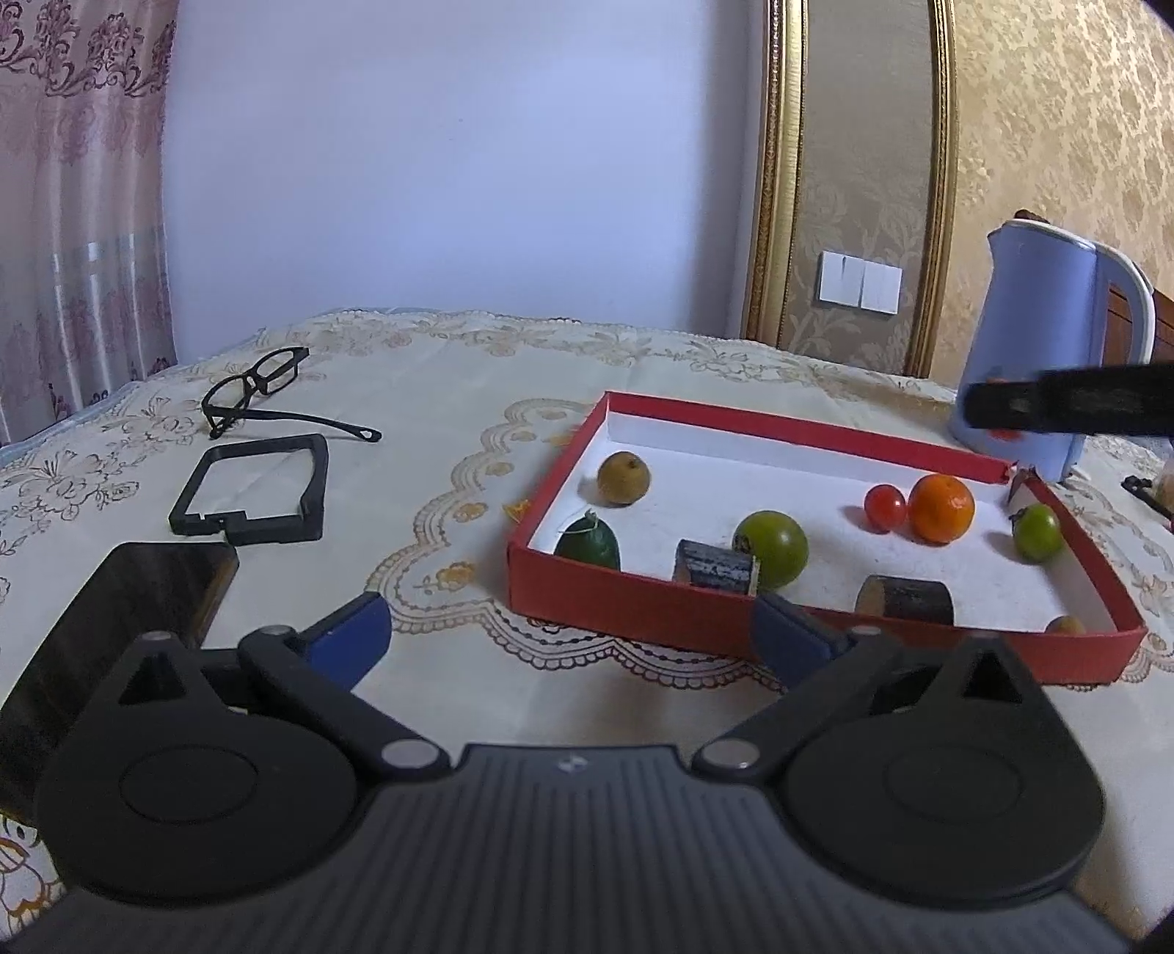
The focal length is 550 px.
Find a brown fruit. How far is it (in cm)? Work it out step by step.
Location: (622, 478)
Edge pixels: (596, 479), (651, 479)
Size in the image = 651 − 596 = 55 px
Actual size ≈ 2.9 cm
Depth = focal length × actual size ÷ size in the image = 550 × 2.9 ÷ 55 = 29.0 cm
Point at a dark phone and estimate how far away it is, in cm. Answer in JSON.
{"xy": [118, 624], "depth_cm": 16.1}
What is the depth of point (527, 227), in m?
0.921
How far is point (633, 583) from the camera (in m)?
0.190
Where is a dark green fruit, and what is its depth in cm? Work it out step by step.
Location: (588, 541)
Edge pixels: (563, 531), (617, 544)
Size in the image = √((617 − 563)² + (544 − 531)²) = 56 px
Actual size ≈ 2.2 cm
Depth = focal length × actual size ÷ size in the image = 550 × 2.2 ÷ 56 = 21.6 cm
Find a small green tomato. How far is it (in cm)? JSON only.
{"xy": [1037, 533], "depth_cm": 24.0}
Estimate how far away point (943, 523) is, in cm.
25.8
